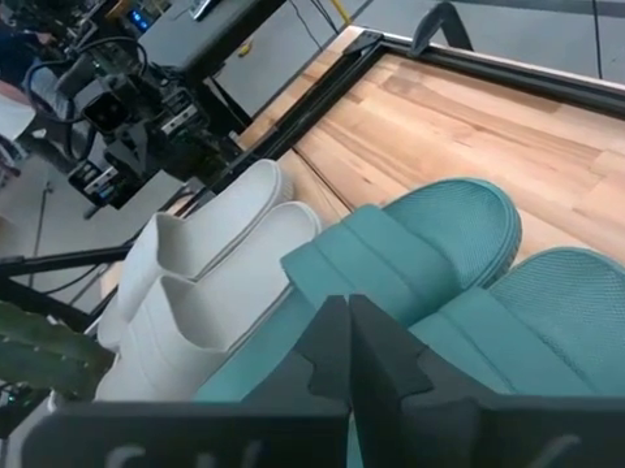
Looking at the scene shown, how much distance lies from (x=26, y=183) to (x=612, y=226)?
21.292ft

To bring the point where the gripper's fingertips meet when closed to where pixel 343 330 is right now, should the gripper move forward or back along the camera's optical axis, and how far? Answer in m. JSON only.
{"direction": "back", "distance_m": 0.026}

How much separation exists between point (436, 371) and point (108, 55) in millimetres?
649

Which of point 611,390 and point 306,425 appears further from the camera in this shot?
point 611,390

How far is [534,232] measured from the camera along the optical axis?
0.413m

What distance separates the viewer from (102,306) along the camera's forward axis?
79.9 centimetres

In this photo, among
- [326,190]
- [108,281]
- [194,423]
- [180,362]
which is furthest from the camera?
[108,281]

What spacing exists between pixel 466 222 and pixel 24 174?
6.745m

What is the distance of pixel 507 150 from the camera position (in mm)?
485

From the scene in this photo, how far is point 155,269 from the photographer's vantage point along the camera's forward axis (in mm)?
382

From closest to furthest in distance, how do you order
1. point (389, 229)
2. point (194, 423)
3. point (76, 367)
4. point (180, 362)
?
point (194, 423)
point (389, 229)
point (180, 362)
point (76, 367)

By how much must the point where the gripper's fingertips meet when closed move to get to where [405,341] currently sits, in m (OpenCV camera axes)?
(0.007, 0.001, -0.031)

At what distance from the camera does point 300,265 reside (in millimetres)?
269

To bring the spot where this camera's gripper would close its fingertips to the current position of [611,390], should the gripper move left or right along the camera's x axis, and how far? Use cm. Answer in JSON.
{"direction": "right", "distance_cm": 11.3}

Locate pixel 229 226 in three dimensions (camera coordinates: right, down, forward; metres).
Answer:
(-0.080, -0.007, 0.407)

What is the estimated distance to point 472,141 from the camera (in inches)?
20.60

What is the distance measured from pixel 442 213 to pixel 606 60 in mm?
1650

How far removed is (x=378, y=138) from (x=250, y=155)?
25.0 centimetres

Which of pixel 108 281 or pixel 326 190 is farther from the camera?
pixel 108 281

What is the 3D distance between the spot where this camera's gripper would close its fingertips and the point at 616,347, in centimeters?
14.5

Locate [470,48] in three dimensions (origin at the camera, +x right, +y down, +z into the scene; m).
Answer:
(0.254, -0.298, 0.677)

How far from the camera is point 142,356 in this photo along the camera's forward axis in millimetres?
327

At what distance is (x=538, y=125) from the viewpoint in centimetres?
47.9

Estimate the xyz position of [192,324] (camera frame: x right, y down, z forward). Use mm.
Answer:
(-97, 73, 340)

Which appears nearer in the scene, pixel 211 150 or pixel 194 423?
pixel 194 423

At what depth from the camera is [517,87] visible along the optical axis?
52.5cm

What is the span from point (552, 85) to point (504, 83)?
69 millimetres
